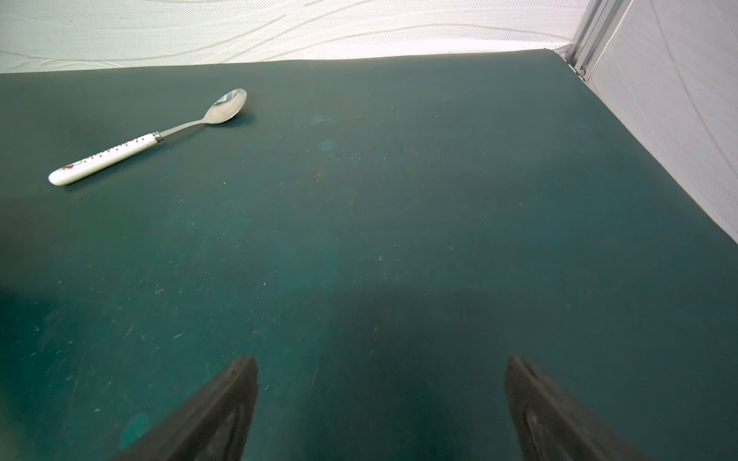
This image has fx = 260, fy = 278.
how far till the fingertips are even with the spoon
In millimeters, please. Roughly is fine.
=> 256
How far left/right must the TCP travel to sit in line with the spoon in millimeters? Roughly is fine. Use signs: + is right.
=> -170
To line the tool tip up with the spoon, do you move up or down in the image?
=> up
